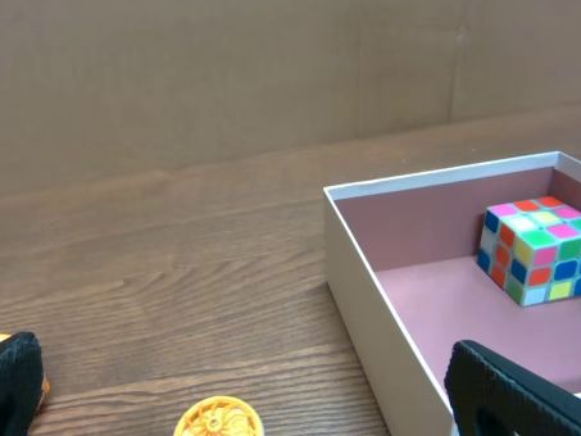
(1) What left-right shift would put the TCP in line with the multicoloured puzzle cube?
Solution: right 0.203 m
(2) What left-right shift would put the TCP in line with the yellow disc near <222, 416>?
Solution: left 0.014 m
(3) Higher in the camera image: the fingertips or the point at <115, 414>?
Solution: the fingertips
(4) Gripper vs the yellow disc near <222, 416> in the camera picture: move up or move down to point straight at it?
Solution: down
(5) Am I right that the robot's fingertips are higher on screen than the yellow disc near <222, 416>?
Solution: yes
